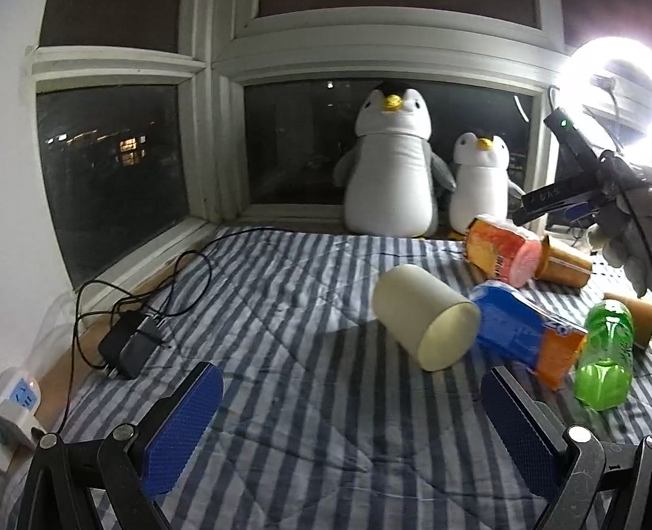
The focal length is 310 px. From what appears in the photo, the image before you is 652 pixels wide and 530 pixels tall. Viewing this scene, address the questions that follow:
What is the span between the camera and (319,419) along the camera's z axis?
9.01 inches

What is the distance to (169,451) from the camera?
6.9 cm

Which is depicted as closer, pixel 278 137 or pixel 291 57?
pixel 291 57

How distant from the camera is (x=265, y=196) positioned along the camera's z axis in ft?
2.459

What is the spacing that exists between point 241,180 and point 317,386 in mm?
576

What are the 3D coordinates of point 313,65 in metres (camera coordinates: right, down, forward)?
(-0.033, -0.399, 0.539)

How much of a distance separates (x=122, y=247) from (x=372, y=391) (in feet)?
1.646

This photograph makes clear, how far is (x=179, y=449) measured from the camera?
7.5 centimetres

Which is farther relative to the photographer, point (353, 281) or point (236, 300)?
point (353, 281)

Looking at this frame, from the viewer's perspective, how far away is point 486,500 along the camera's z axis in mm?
147

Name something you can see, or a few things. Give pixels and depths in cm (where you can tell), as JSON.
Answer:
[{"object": "cream cup", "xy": [423, 315], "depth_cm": 25.4}, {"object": "charger", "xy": [129, 348], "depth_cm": 26.7}, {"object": "green bottle", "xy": [604, 359], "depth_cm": 17.6}, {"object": "blue snack bag", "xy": [525, 328], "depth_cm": 23.8}, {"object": "ring light", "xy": [622, 93]}, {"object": "striped blanket", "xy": [300, 435], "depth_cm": 21.5}]

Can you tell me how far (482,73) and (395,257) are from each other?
0.408m

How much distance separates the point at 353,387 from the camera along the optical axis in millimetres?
258

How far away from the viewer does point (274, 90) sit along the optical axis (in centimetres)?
62.3

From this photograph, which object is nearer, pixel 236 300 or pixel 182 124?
pixel 236 300

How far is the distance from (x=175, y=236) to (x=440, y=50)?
2.082ft

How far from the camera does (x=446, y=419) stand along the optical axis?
0.716ft

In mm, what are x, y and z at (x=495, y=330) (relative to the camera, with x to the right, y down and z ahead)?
(159, 61, 260)
